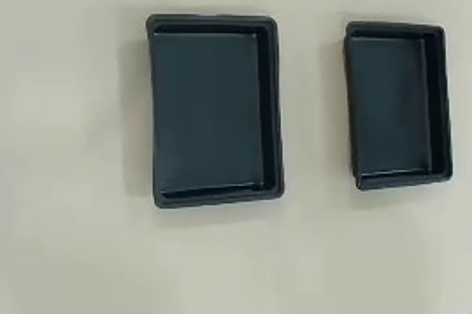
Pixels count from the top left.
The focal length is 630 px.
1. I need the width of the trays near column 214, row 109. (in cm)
~13.0 centimetres
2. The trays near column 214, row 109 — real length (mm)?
~191 millimetres
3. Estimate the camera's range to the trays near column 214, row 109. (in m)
~0.653 metres
